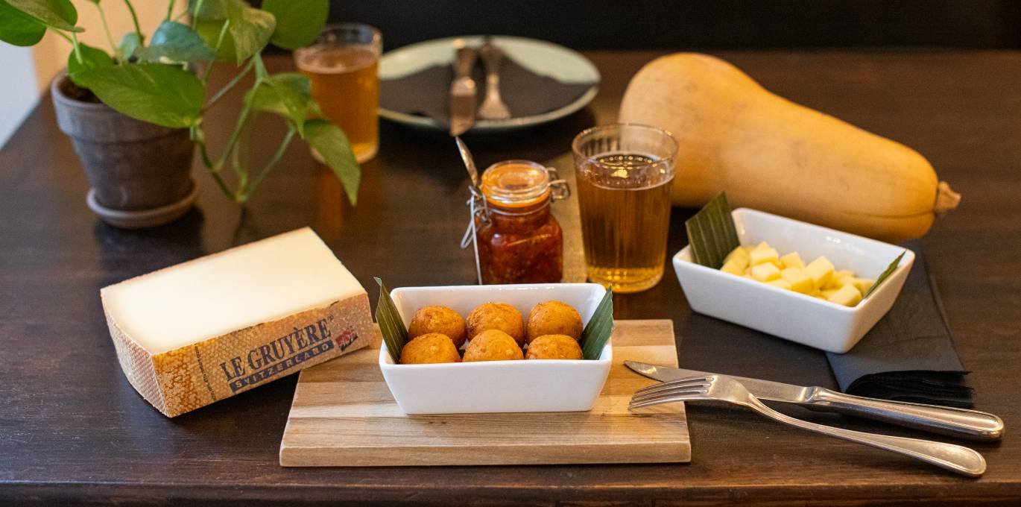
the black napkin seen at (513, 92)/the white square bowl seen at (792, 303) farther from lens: The black napkin.
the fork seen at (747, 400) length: 8.2 inches.
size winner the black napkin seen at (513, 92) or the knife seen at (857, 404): The knife.
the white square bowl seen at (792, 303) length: 5.7 inches.
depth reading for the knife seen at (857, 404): 34.5 inches.
